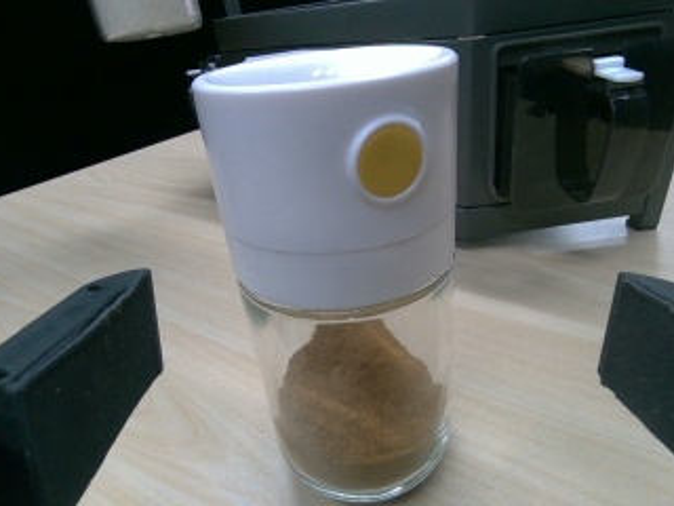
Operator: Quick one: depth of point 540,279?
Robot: The camera is 0.254 metres from point 540,279.
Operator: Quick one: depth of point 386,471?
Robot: The camera is 0.136 metres from point 386,471.
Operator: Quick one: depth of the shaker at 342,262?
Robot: The camera is 0.098 metres from the shaker at 342,262.
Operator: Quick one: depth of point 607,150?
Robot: The camera is 0.203 metres from point 607,150.
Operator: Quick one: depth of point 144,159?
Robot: The camera is 0.563 metres from point 144,159.
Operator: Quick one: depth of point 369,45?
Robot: The camera is 0.259 metres from point 369,45.
